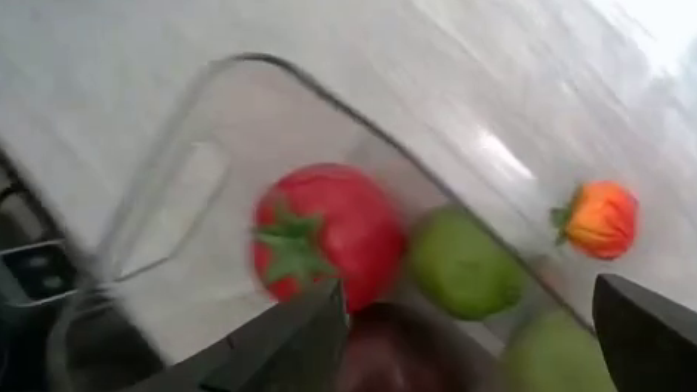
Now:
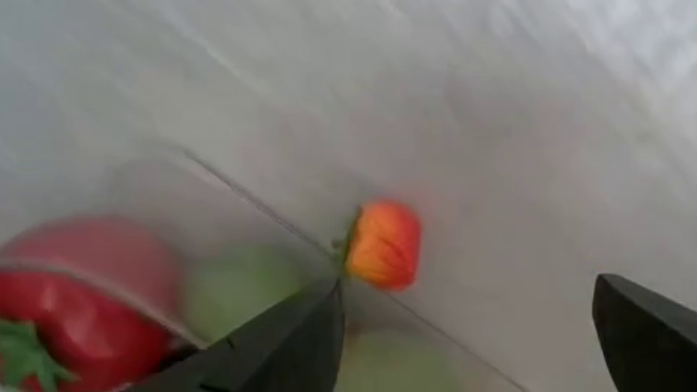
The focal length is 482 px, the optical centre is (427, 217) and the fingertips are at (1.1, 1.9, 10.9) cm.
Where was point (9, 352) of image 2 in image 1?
[278, 253]
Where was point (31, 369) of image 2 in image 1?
[292, 268]
